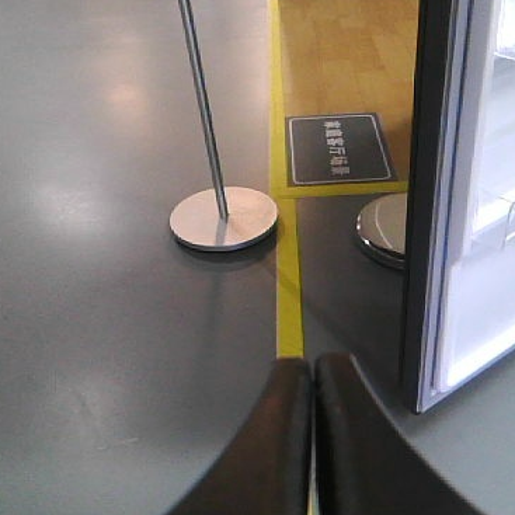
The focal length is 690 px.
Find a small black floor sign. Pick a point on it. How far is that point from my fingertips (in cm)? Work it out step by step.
Where the fingertips would meet: at (311, 402), depth ≈ 12.0 cm
Small black floor sign: at (334, 149), depth ≈ 208.7 cm
Ahead = object depth - fingertip depth = 208.7 - 12.0 = 196.7 cm
Right of the fingertips ≈ 7.5 cm
Down from the fingertips ≈ -27.1 cm
Straight-line distance = √(ahead² + right² + down²) = √(196.7² + 7.5² + (-27.1)²) = 198.7 cm
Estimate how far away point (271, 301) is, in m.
1.52
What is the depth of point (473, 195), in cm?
93.6
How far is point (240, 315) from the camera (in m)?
1.48
